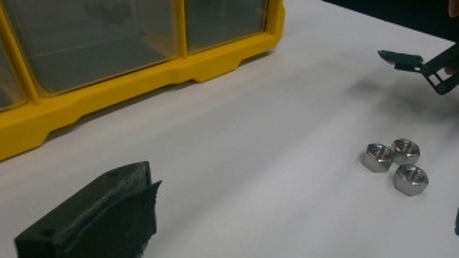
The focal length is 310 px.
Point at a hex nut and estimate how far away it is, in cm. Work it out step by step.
Pixel: (406, 149)
Opposite edges: (393, 152), (419, 152)
Size in pixels = 419 - 393 = 26 px
Real size: about 2.1 cm
Depth = focal length * real size / size in pixels = 310 * 2.1 / 26 = 25.0 cm
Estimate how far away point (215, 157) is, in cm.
23.0
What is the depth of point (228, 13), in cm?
30.5
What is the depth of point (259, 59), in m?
0.361
